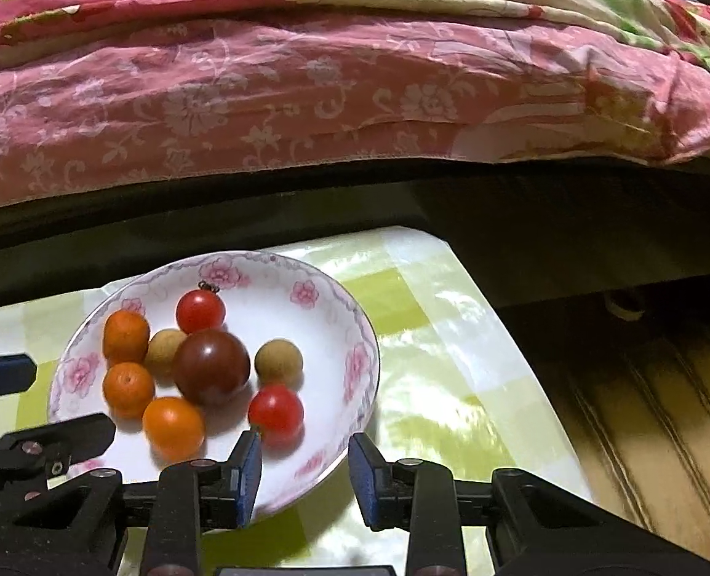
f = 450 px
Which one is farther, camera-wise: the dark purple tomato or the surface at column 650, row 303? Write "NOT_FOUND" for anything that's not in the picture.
the surface at column 650, row 303
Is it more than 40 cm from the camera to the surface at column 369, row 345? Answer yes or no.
no
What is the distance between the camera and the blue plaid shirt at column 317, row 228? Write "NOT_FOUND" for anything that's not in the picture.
NOT_FOUND
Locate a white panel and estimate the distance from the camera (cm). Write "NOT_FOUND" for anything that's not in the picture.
NOT_FOUND
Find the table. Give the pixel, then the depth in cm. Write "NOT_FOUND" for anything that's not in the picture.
column 427, row 329, 28.2 cm
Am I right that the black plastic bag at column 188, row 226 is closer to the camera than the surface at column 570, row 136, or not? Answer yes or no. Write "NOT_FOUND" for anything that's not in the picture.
NOT_FOUND
